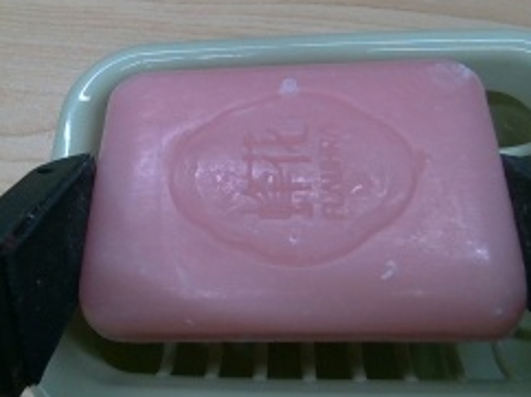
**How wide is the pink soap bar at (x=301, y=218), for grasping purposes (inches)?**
About 3 inches.

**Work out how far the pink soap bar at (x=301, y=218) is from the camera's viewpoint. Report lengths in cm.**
About 8 centimetres.

